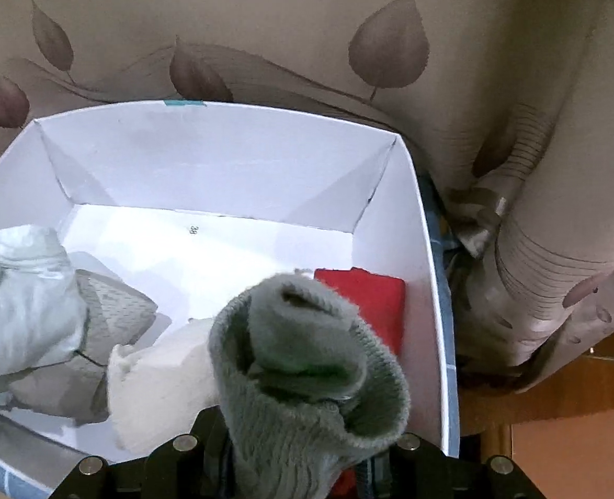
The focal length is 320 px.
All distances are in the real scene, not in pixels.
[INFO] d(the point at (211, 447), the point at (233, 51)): 24.5 centimetres
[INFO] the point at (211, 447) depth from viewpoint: 6.9 centimetres
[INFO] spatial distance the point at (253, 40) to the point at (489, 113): 18.8 centimetres
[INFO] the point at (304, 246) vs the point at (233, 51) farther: The point at (304, 246)
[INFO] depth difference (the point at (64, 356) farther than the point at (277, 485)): 6.7 centimetres
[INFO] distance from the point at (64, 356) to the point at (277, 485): 14.0 centimetres
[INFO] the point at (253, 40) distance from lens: 19.6 centimetres
